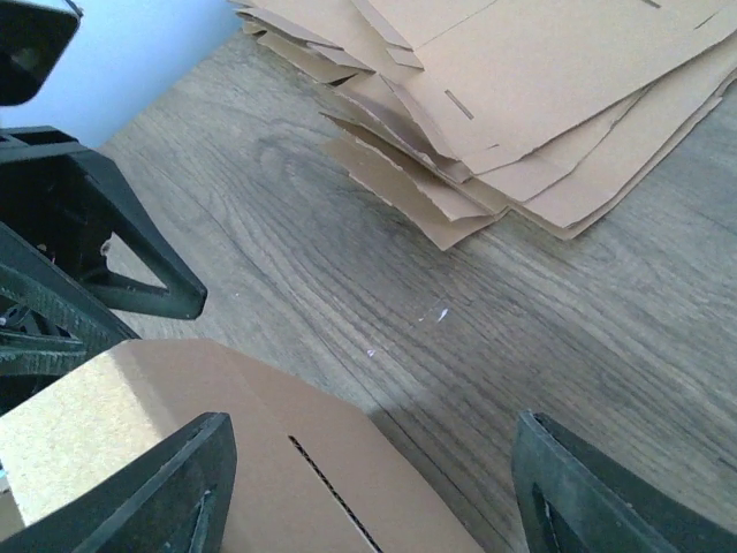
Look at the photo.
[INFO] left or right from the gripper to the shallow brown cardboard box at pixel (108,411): Left
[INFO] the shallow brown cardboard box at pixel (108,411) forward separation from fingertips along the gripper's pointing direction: 0.7 cm
